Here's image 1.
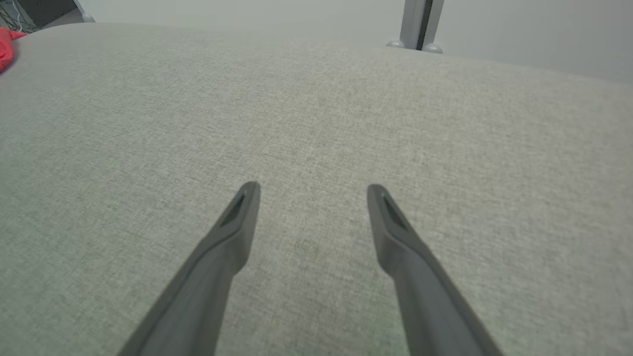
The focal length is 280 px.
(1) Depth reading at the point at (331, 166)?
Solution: The depth is 158 millimetres.
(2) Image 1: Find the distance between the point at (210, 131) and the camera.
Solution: Roughly 186 millimetres from the viewpoint.
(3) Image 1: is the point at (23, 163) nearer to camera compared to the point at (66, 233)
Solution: No.
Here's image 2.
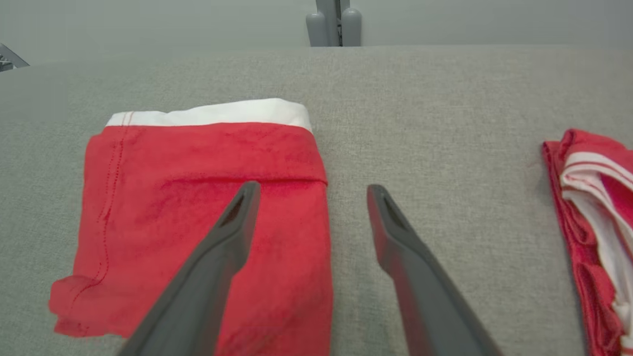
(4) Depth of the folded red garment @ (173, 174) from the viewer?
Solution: 169 millimetres or so.
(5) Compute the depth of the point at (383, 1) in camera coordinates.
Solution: Depth: 487 millimetres.
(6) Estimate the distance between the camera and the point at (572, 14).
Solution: It's 434 millimetres away.
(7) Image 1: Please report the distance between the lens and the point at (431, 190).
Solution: Its depth is about 144 millimetres.
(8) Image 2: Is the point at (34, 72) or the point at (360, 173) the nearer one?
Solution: Closer: the point at (360, 173)
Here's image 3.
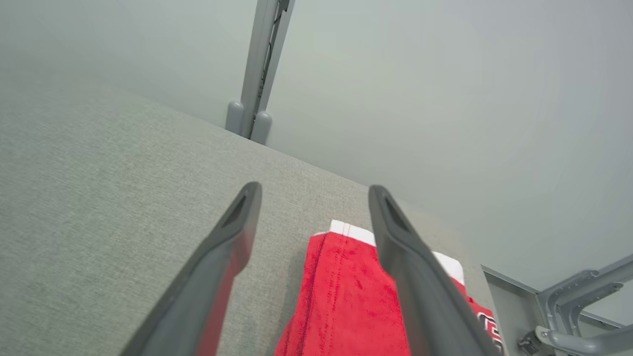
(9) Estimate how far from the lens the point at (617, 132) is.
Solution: The camera is 505 millimetres from the point at (617, 132).
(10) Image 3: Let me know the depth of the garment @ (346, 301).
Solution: That's 198 millimetres.
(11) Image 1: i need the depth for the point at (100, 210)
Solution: Maybe 150 millimetres.
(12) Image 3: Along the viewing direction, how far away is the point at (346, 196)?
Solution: Maybe 381 millimetres.
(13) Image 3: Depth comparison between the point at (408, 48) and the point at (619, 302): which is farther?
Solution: My answer is the point at (619, 302).
